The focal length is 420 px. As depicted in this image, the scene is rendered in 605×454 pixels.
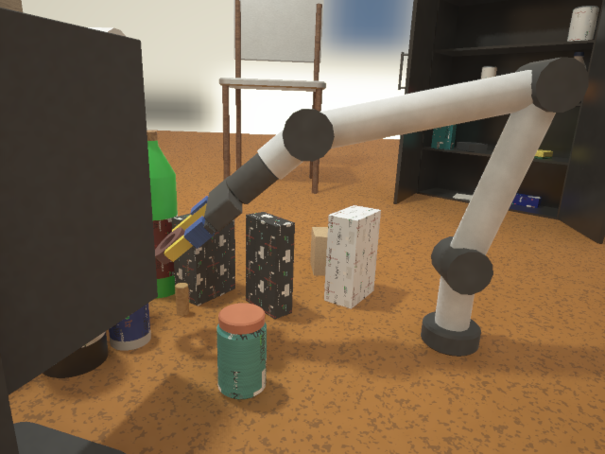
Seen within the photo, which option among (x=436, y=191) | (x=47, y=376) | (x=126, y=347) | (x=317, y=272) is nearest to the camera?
(x=47, y=376)

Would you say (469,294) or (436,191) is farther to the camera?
(436,191)

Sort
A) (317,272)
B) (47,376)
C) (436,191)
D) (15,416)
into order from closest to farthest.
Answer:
(15,416)
(47,376)
(317,272)
(436,191)

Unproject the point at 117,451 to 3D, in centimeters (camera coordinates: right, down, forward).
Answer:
(-19.5, 23.6, 44.2)

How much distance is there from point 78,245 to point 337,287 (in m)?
0.483

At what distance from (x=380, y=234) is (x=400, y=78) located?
66.2 centimetres

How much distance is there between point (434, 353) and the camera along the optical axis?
2.166 feet

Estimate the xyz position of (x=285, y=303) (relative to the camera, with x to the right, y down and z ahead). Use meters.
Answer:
(-0.031, 0.136, 0.751)

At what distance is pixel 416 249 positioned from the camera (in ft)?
3.761

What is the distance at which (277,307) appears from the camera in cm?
74.2

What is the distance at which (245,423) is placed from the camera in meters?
0.502

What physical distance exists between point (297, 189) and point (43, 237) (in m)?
1.523

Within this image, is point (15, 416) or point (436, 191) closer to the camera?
point (15, 416)

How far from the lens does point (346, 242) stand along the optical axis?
76.8 centimetres

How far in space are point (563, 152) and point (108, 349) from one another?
66.79 inches

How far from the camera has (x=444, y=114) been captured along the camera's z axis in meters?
0.567

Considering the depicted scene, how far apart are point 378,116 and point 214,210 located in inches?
10.04

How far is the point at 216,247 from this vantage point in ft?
2.597

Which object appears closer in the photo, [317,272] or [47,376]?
[47,376]

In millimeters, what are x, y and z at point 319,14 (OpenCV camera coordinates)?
(77, -992, 1963)

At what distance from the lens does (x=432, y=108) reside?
0.562m

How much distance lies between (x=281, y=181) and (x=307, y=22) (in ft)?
2.483

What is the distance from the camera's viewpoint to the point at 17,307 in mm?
373
